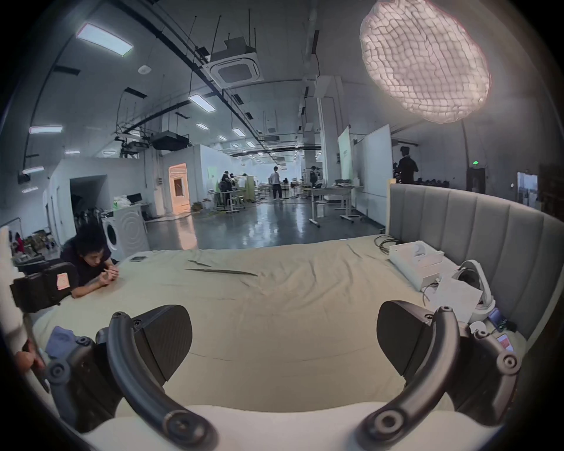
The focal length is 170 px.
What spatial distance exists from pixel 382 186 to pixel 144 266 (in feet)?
10.96

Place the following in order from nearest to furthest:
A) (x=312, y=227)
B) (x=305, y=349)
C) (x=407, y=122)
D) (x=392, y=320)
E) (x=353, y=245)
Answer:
(x=392, y=320), (x=305, y=349), (x=353, y=245), (x=312, y=227), (x=407, y=122)

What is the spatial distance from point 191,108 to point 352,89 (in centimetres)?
652.5

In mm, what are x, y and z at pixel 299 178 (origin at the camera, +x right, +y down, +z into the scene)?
(720, -1981, 6751)

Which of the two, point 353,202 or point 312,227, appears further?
point 353,202

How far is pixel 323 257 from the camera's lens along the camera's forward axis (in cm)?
82.8

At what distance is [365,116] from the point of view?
518.9cm

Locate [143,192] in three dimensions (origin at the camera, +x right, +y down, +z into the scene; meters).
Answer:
(-6.166, -1.469, 5.691)

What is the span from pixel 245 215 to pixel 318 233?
2809mm

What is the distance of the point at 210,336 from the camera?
0.38 metres

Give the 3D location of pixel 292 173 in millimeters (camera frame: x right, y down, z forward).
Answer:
(448, -2227, 6848)

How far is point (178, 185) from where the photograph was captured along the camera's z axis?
21.904 feet

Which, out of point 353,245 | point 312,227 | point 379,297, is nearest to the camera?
point 379,297

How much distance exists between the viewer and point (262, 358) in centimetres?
31.5

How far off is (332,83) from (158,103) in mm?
6273

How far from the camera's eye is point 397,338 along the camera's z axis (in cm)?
6.0

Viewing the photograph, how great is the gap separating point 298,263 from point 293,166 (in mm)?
6626

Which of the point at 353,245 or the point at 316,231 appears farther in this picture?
the point at 316,231

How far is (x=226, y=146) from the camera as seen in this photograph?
6978mm

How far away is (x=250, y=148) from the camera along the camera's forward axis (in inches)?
276.67

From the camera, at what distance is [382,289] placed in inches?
20.34

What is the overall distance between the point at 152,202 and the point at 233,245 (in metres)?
5.98

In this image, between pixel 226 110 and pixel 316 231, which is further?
pixel 226 110
